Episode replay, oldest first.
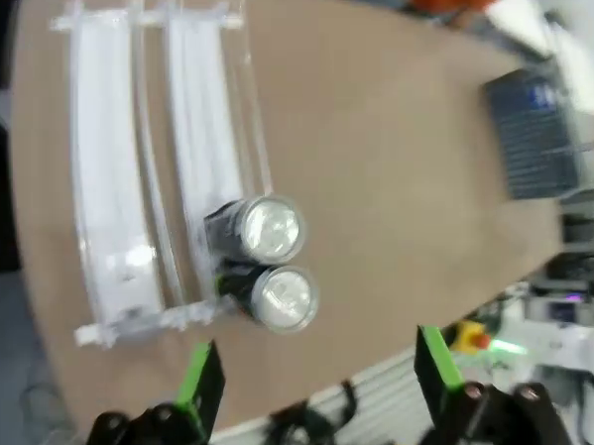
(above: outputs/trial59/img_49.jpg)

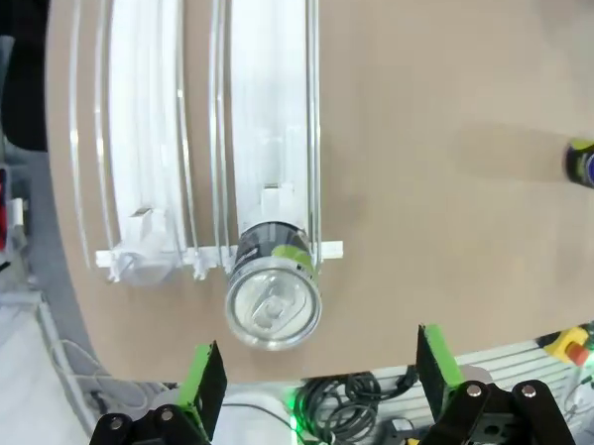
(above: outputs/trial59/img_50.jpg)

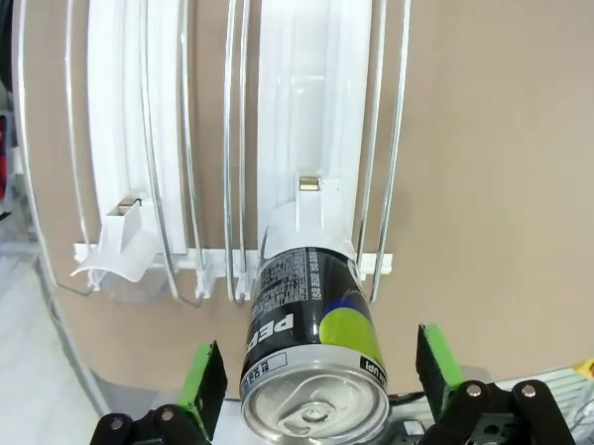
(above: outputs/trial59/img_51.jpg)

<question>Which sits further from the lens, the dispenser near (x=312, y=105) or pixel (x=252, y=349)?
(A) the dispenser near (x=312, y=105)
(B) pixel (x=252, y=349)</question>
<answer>A</answer>
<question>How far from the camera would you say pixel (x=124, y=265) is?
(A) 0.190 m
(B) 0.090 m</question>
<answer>A</answer>
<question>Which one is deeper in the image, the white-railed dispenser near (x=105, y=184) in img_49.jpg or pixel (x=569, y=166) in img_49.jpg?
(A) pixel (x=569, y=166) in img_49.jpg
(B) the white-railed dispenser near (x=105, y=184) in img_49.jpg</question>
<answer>A</answer>
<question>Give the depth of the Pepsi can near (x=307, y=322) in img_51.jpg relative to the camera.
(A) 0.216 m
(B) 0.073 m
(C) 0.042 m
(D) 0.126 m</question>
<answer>D</answer>
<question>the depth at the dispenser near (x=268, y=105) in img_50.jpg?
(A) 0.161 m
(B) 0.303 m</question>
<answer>B</answer>
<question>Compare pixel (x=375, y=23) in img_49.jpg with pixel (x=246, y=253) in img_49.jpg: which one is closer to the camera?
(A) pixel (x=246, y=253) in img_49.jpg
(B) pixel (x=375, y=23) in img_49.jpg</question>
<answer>A</answer>
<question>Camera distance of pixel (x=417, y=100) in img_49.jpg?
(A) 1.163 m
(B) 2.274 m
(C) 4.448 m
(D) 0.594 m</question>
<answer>D</answer>
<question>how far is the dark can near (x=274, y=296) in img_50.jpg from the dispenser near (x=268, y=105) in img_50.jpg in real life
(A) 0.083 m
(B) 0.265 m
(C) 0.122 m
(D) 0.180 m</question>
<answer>D</answer>
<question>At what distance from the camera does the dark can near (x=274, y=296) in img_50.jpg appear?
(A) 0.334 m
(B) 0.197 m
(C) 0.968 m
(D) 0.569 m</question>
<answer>B</answer>
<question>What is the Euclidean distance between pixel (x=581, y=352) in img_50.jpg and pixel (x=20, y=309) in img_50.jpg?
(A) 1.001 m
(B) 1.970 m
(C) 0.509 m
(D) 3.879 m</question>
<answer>B</answer>
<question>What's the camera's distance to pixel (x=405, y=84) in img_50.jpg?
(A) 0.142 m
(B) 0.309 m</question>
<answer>B</answer>
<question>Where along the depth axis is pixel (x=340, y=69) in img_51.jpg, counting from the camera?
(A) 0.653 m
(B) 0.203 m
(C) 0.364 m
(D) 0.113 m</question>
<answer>B</answer>
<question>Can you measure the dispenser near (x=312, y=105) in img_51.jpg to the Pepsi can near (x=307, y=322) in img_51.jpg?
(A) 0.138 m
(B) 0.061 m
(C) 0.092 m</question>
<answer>A</answer>
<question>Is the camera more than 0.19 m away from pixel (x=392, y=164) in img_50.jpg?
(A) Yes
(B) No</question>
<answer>A</answer>
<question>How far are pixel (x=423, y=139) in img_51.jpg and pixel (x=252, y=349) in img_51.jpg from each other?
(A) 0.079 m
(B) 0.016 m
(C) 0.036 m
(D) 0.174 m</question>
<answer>D</answer>
